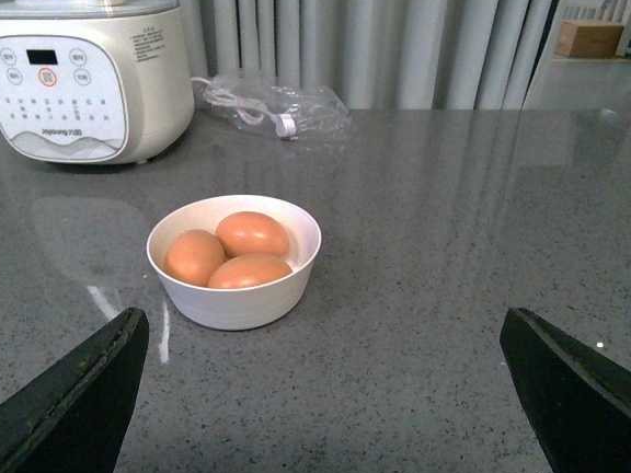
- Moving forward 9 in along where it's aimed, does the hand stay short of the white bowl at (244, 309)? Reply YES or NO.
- NO
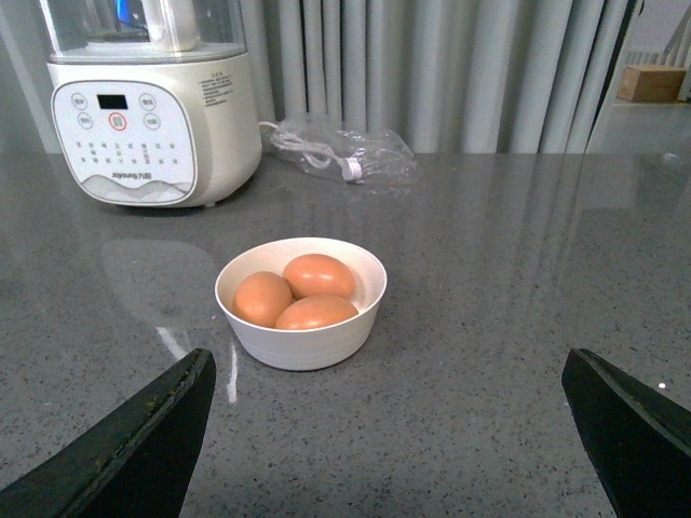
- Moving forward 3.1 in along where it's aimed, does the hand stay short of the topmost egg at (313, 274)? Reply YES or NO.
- YES
